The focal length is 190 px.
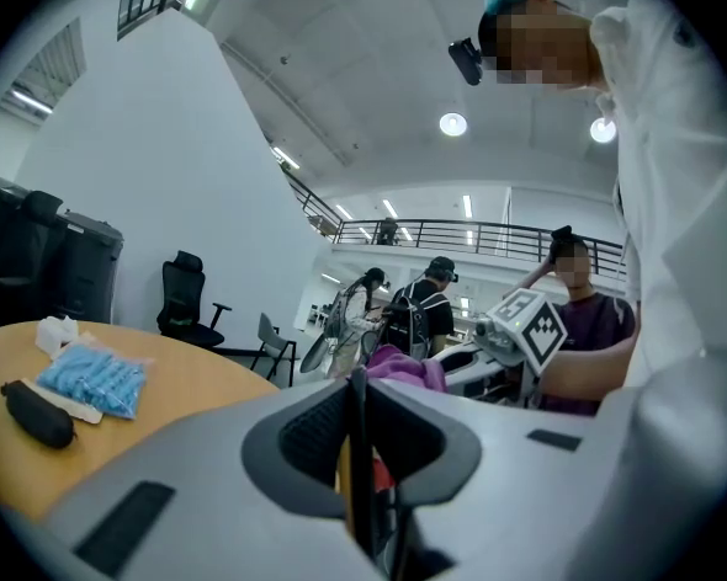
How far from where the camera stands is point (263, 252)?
224.4 cm

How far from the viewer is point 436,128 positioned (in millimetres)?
3690

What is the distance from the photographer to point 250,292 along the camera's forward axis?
7.227 ft

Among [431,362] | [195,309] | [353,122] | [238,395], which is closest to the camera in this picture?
[431,362]

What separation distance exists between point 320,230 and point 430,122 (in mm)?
4160

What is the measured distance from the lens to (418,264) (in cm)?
388.0

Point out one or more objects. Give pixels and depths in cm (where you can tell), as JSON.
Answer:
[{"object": "cloth", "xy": [399, 367], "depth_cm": 21.0}, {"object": "calculator", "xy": [359, 490]}]

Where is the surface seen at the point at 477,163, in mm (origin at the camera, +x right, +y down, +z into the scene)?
(2740, -3027, 3514)

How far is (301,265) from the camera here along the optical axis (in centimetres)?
285.4

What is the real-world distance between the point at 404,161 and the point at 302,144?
348.3cm

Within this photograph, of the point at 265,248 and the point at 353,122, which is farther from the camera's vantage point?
the point at 353,122

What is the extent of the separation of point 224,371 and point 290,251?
232.2 centimetres

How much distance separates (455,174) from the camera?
153.22 inches

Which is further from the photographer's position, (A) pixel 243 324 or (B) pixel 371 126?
(B) pixel 371 126

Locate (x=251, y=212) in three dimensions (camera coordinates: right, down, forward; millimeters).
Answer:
(-1373, -969, 1975)

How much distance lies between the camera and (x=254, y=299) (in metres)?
2.272

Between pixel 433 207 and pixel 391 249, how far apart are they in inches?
126.08

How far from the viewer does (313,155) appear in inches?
216.55
